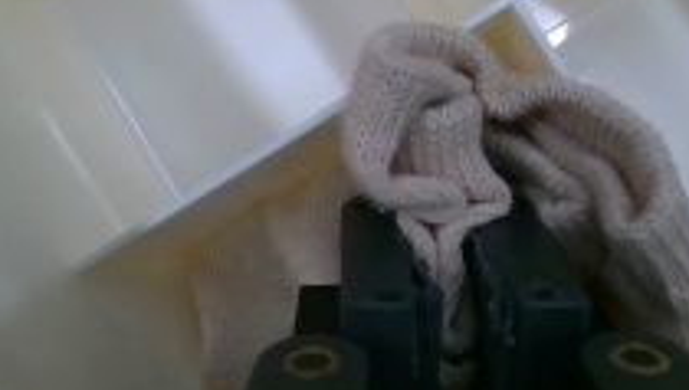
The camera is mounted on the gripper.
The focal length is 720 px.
Give me the depth of the point at <123, 217>. In centimetres, please. -> 13.7 cm
Camera distance of the point at <103, 83>? In centimetres, please. -> 13.8 cm
For the log: distance between the point at <123, 217> and the point at <290, 378>? In centimetres, please. -> 8.2 cm
Please identify which of the point at <602, 365> and the point at <224, 31> is nearest the camera. -> the point at <602, 365>
What's the range from the camera to the point at <132, 63>? In centimetres, please. -> 13.8 cm
So which is further, the point at <211, 47> or the point at <290, 378>? -> the point at <211, 47>
